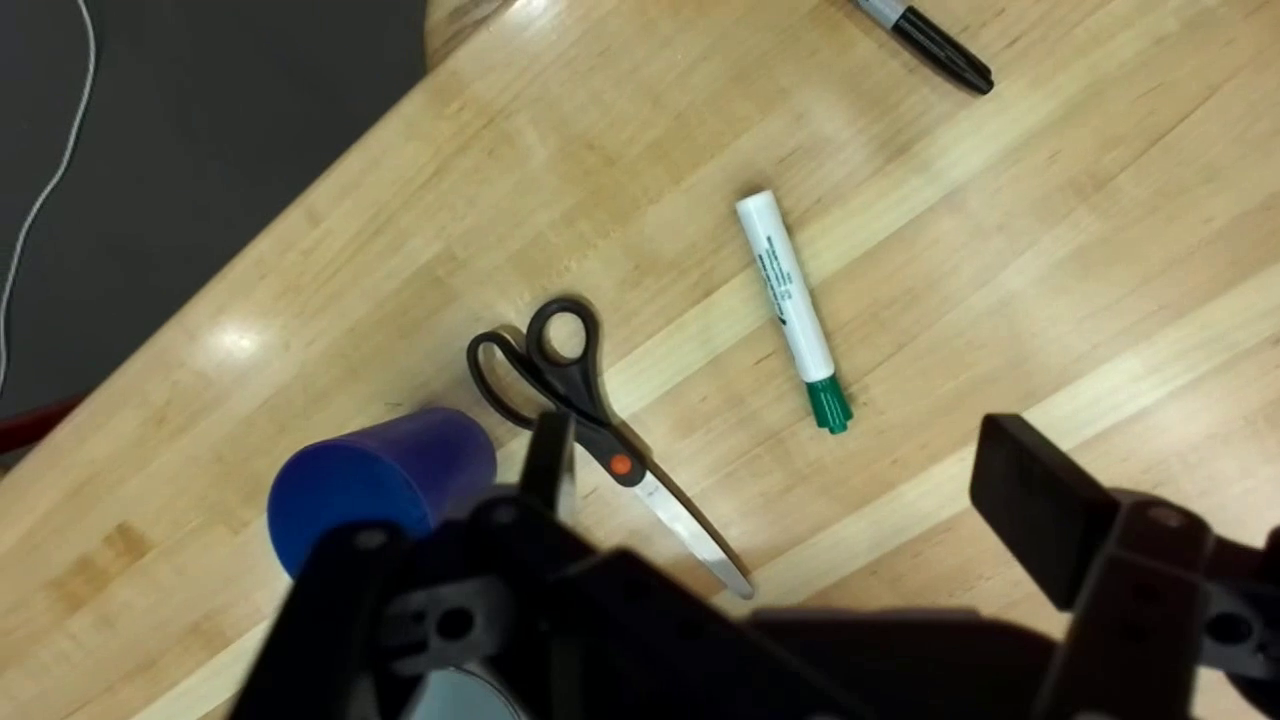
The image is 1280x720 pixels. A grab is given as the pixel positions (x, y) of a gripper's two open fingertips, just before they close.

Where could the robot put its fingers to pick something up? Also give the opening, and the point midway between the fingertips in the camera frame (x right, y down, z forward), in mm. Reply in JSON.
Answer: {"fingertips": [[590, 474], [659, 438]], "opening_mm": 43, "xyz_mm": [-9, 51, 388]}

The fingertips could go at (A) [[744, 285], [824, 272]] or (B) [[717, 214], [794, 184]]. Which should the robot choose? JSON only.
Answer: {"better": "A", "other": "off_balance"}

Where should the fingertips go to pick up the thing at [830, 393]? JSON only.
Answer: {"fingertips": [[759, 326], [835, 299]]}

